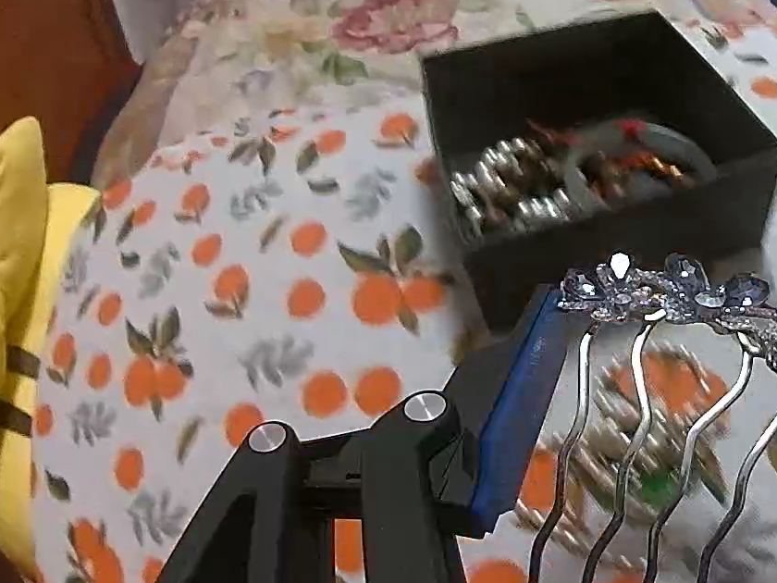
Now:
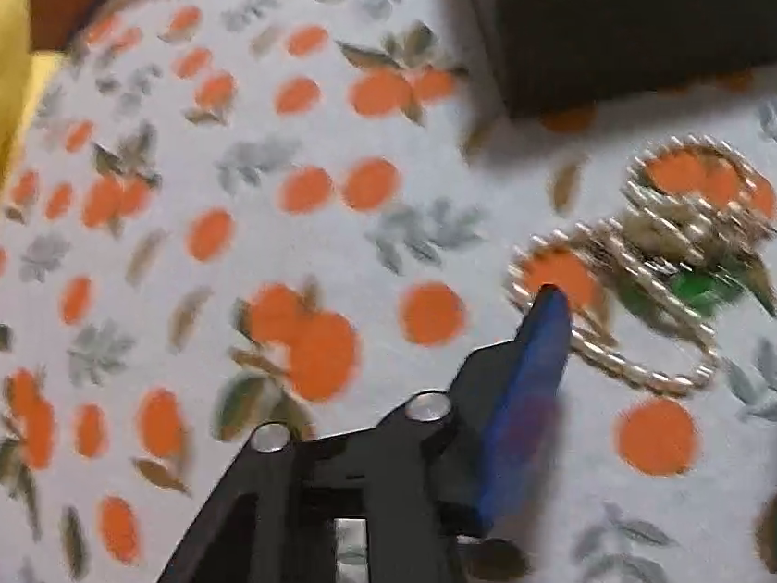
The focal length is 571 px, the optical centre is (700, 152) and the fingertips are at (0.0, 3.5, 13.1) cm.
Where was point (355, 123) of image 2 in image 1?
[359, 330]
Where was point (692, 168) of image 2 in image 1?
[654, 372]
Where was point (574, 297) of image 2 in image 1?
[553, 494]
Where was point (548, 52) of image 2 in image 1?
[515, 279]
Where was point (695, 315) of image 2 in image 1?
[653, 511]
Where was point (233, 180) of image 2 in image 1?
[258, 378]
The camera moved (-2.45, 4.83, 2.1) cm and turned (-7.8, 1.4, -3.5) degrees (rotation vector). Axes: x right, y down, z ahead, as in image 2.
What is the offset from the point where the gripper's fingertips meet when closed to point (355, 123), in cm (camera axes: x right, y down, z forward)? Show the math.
Match in image 1: (359, 330)
Lens distortion: too large to triangulate
Depth by eye ≈ 18.0 cm
Right of the camera ≈ -12.5 cm
Down from the camera ≈ -1.0 cm
Offset = (right, down, depth) − fingertips = (-12.5, -1.0, 18.0) − (0.0, 3.5, 13.1) = (-12.5, -4.5, 4.9) cm
If I closed now, would that point be between the fingertips? no
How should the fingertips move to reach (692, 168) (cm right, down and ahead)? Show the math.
Match in image 1: (654, 372)
Lens distortion: too large to triangulate
Depth by eye ≈ 19.3 cm
Right of the camera = (x − centre x) × depth / focal length = (692 − 700) × 19.3 / 571 = -0.3 cm
Down from the camera = (y − centre y) × depth / focal length = (168 − 152) × 19.3 / 571 = 0.5 cm
Offset = (right, down, depth) − fingertips = (-0.3, 0.5, 19.3) − (0.0, 3.5, 13.1) = (-0.3, -3.0, 6.2) cm
If I closed now, would that point be between the fingertips? no
